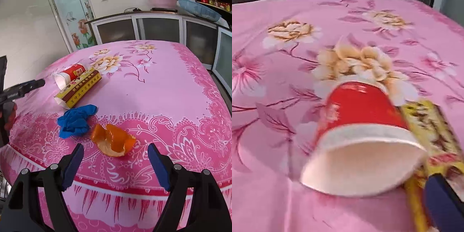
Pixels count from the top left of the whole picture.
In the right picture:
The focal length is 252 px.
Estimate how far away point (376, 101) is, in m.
0.186
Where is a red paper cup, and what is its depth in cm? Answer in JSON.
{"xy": [360, 134], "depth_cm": 15.1}
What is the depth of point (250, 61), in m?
0.303
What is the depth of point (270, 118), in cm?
23.9
